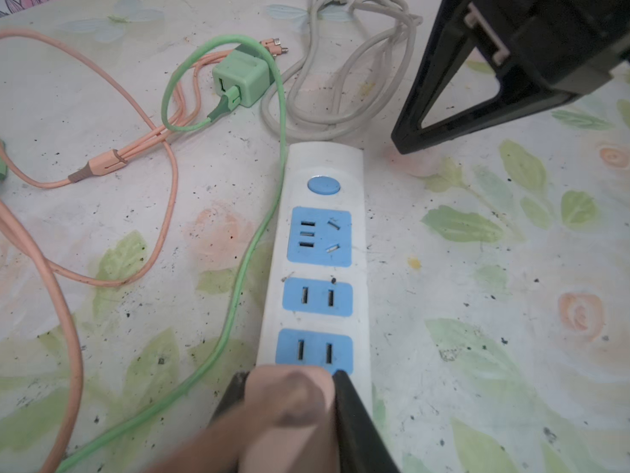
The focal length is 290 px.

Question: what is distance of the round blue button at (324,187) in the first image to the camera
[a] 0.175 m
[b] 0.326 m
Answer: [a]

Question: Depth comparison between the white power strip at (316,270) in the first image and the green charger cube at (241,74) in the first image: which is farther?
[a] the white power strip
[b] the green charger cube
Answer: [b]

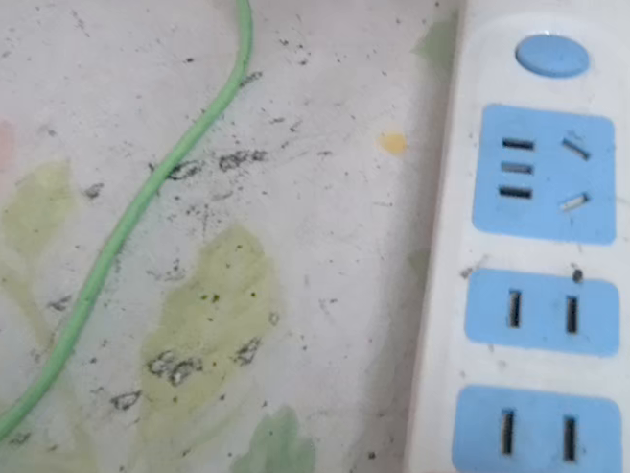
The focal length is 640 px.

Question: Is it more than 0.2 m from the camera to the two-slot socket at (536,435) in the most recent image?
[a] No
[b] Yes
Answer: [a]

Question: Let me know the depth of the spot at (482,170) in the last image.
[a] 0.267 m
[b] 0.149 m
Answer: [b]

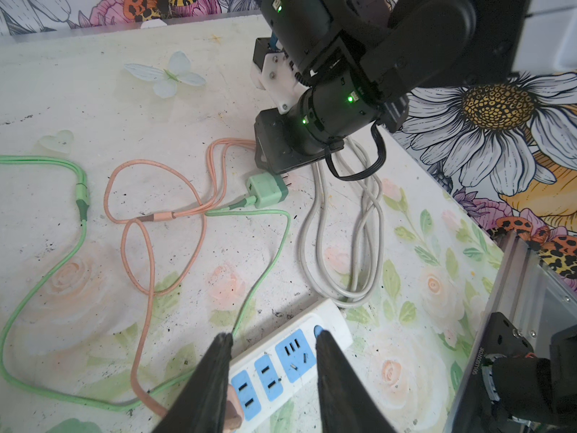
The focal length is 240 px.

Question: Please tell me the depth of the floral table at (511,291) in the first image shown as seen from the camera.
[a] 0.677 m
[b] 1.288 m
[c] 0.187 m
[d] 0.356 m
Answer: [c]

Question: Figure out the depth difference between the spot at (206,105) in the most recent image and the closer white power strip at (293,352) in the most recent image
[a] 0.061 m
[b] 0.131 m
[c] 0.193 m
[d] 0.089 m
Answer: [b]

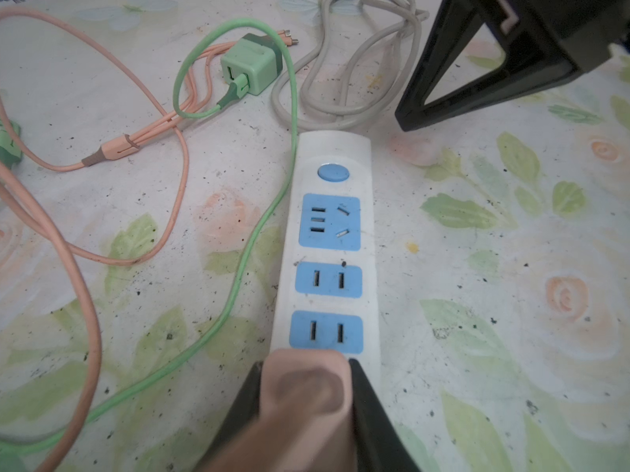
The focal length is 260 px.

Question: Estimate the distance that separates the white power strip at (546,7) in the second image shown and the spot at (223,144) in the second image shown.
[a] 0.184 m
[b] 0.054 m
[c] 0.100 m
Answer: [c]

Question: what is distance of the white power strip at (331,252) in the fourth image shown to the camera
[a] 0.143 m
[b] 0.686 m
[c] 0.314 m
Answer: [a]

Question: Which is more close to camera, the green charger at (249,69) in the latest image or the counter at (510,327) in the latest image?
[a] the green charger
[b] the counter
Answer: [b]

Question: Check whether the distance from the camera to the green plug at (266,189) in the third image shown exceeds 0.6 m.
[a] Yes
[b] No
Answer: [b]

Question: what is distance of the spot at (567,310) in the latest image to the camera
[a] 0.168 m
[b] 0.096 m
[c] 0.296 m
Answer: [a]

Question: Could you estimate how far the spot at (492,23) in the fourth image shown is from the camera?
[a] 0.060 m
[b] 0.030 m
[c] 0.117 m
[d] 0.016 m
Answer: [c]

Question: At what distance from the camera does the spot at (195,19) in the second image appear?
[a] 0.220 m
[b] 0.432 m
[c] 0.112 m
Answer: [a]

